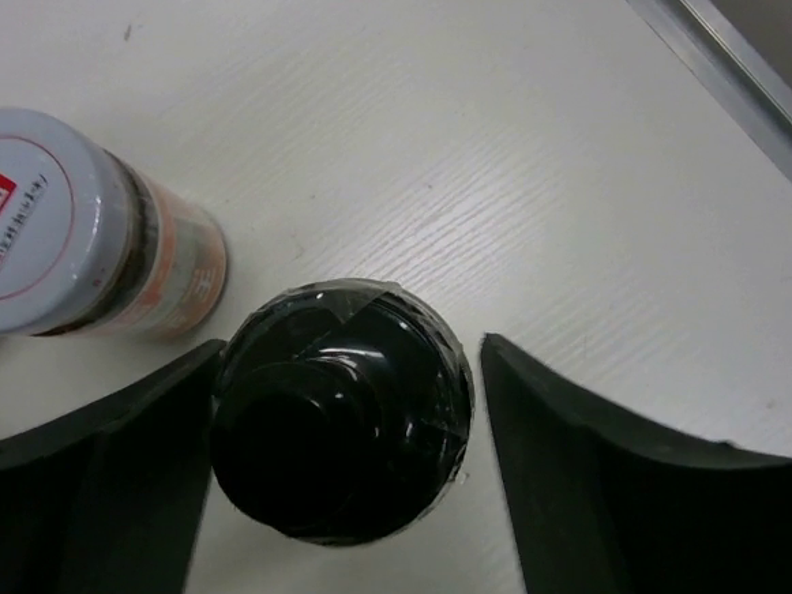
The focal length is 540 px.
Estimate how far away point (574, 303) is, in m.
0.220
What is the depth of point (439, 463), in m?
0.101
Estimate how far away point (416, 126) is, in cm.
23.4
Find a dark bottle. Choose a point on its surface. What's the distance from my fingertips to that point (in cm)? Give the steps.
Where the fingertips would meet: pixel (355, 349), depth ≈ 14.9 cm
Dark bottle: pixel (338, 439), depth ≈ 8.2 cm
Ahead = object depth − fingertip depth = 8.2 − 14.9 = -6.7 cm
Right of the fingertips ≈ 0.0 cm
Down from the fingertips ≈ 0.5 cm
Straight-line distance = √(ahead² + right² + down²) = √((-6.7)² + 0.0² + 0.5²) = 6.7 cm
